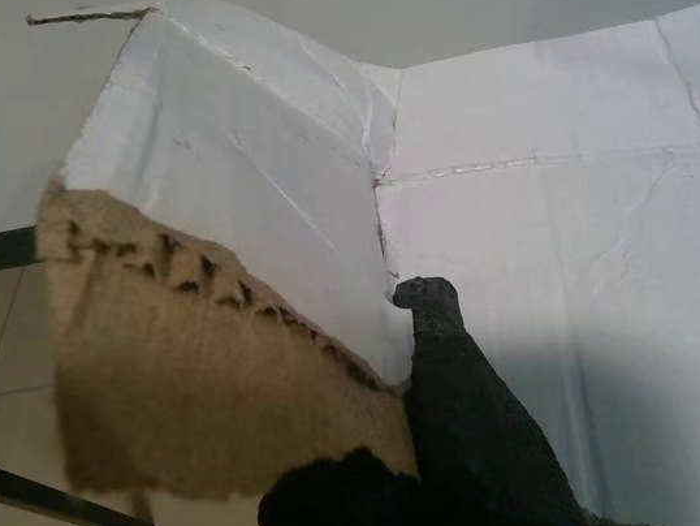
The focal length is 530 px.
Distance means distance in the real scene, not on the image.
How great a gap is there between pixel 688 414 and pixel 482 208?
53 mm

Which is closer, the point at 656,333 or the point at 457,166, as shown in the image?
the point at 656,333

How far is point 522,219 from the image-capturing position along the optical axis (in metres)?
0.111

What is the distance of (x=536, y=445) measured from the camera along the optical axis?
2.37 inches

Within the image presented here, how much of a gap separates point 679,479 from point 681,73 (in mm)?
104

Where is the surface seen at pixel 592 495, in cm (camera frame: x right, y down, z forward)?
(3.7, 3.5, 8.0)

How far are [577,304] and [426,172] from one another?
4.4 cm

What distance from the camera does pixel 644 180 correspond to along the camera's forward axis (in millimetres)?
123

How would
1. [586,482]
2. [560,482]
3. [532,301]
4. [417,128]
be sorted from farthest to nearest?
1. [417,128]
2. [532,301]
3. [586,482]
4. [560,482]

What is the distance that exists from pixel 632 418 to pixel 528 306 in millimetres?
27

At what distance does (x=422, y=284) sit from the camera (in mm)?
104

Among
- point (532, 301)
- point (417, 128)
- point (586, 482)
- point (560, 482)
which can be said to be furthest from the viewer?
point (417, 128)

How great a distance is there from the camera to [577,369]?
0.310 ft

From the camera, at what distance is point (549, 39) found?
0.140 m

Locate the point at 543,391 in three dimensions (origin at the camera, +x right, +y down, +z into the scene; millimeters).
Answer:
(35, 23, 95)

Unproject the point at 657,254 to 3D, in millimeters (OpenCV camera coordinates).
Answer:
(60, -2, 103)

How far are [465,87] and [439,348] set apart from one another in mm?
89

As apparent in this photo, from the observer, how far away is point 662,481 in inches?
3.03

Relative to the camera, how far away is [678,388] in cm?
8.5

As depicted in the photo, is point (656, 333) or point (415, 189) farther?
point (415, 189)

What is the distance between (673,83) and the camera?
0.439ft

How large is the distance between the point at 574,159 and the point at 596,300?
3.4cm

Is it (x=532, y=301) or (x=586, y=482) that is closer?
(x=586, y=482)
